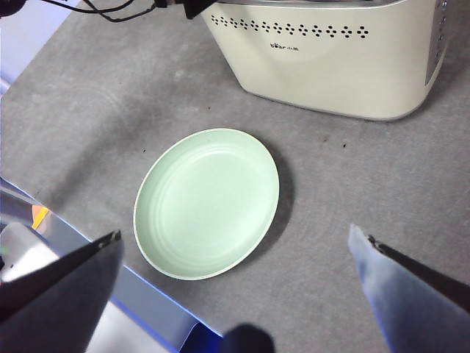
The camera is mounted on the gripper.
With respect to the fingertips, the plate near (208,196) shows up on the left side of the frame.
With the toaster as the reference, the plate near (208,196) lies to the left in the picture.
Considering only the image's vertical axis, the way the plate near (208,196) lies from the toaster is down.
